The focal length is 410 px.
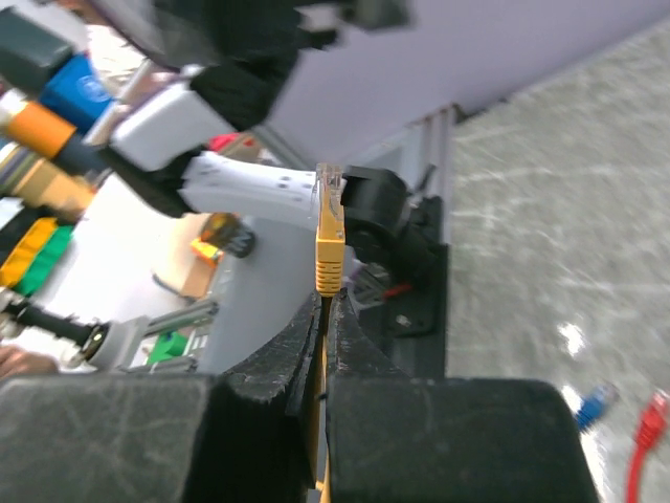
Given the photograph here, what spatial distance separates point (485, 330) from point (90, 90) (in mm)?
2210

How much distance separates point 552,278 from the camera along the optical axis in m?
0.40

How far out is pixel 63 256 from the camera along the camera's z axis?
1.76 meters

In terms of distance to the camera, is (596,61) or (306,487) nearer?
(306,487)

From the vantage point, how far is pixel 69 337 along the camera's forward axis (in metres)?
0.90

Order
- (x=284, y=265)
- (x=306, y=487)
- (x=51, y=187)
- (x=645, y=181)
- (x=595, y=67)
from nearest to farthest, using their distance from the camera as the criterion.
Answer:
(x=306, y=487)
(x=645, y=181)
(x=595, y=67)
(x=284, y=265)
(x=51, y=187)

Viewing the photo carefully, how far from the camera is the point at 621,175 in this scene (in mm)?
405

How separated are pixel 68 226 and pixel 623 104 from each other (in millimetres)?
2113

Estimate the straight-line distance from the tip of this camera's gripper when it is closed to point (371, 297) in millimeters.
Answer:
391

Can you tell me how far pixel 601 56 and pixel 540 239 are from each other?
27.5 cm

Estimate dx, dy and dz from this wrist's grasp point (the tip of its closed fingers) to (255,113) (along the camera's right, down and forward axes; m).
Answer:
(-0.062, -0.124, 0.172)

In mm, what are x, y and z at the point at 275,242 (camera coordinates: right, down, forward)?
(-133, -13, 822)

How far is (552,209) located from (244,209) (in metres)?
0.34

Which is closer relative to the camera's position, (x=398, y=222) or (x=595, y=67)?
(x=398, y=222)

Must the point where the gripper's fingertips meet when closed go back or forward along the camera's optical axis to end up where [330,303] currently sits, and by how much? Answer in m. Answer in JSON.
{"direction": "back", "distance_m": 0.020}

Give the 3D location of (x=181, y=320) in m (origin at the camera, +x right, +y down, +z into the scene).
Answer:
(-0.343, 0.151, 0.875)

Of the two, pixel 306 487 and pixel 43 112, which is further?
pixel 43 112

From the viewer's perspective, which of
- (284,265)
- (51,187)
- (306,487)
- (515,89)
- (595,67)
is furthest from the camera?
(51,187)

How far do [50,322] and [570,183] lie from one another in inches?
39.94

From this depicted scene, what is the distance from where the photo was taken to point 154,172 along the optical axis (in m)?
0.47

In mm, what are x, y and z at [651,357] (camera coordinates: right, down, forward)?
(234, 82, 309)

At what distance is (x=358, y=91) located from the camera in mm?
679

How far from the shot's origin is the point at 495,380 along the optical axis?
0.03 metres

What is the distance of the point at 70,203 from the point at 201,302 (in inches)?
58.16

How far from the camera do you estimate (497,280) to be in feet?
1.43

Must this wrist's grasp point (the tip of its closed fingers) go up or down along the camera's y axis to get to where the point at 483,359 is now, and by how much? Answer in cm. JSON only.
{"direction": "down", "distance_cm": 8.9}

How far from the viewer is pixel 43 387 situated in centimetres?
3.4
